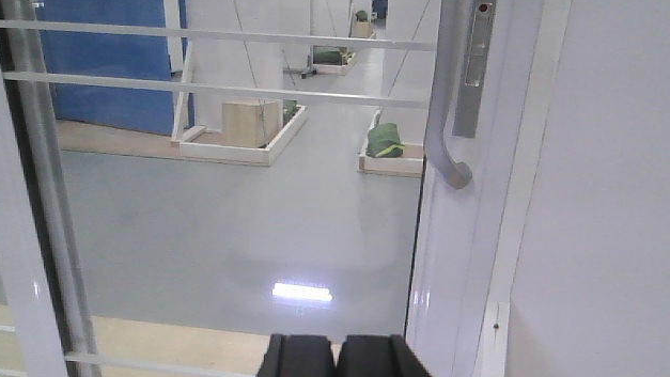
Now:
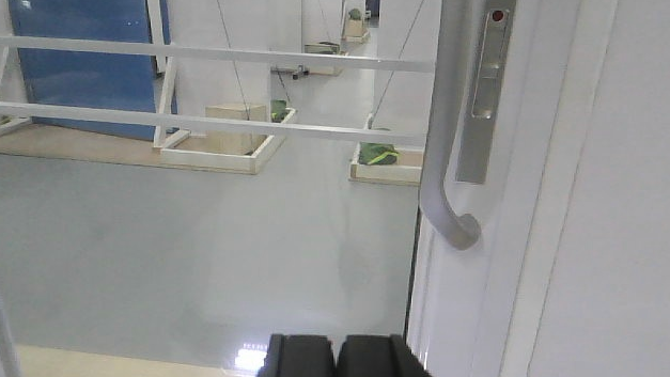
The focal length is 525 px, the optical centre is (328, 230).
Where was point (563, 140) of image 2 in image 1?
[534, 103]
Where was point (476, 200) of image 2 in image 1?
[468, 151]
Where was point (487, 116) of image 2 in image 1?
[476, 85]
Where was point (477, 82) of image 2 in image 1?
[468, 58]
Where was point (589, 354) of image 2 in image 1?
[558, 278]
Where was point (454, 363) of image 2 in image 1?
[451, 287]
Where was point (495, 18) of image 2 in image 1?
[481, 10]
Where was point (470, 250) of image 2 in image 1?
[464, 190]
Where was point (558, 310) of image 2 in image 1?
[533, 241]
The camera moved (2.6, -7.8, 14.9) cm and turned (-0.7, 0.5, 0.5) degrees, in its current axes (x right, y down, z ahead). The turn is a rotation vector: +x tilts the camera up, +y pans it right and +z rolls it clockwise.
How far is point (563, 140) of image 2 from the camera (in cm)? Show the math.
Match in image 1: (534, 103)
Lens distortion: small
Corrected for the turn = (534, 103) rotated by (0.7, -0.5, -0.5) degrees = (528, 95)
Disparity in y = 95 - 140 = -45 px
Pixels from centre = 95 - 230 = -135 px
Depth = (focal length * move down - pixels from centre * move ahead) / disparity = (525 * (-7.8) - (-135) * 14.9) / (-45) = (-4095 - (-2011.5)) / (-45) = -2083.5 / (-45) = 46.3 cm
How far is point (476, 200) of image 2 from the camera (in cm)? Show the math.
Match in image 1: (468, 151)
Lens distortion: small
Corrected for the turn = (468, 151) rotated by (0.7, -0.5, -0.5) degrees = (463, 143)
Disparity in y = 143 - 200 = -57 px
Pixels from centre = 143 - 230 = -87 px
Depth = (focal length * move down - pixels from centre * move ahead) / disparity = (525 * (-7.8) - (-87) * 14.9) / (-57) = (-4095 - (-1296.3)) / (-57) = -2798.7 / (-57) = 49.1 cm
